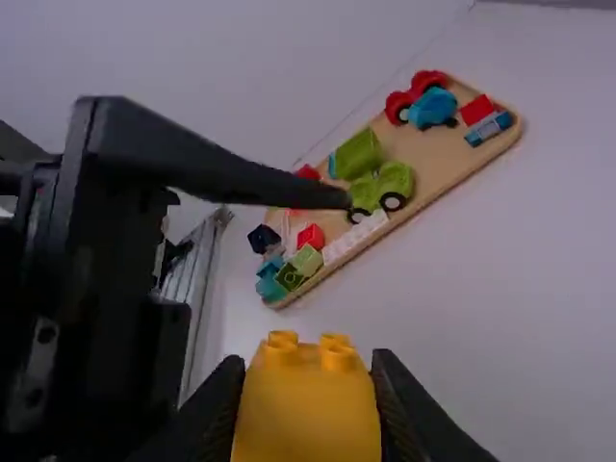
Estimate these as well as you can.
Input: Would the spot at pixel column 169, row 401 be more than 10 cm from the camera in this shot?
Output: Yes.
Input: Of the spot at pixel column 436, row 291 and the spot at pixel column 568, row 57, which one is farther from the camera?
Output: The spot at pixel column 568, row 57.
Input: what is distance of the spot at pixel column 97, row 43 to the camera
Answer in centimeters.
Output: 63.3 cm.
Input: What is the distance between the spot at pixel column 436, row 291 and the spot at pixel column 169, row 401, measured point to point, in centimeters?
Output: 25.3 cm.
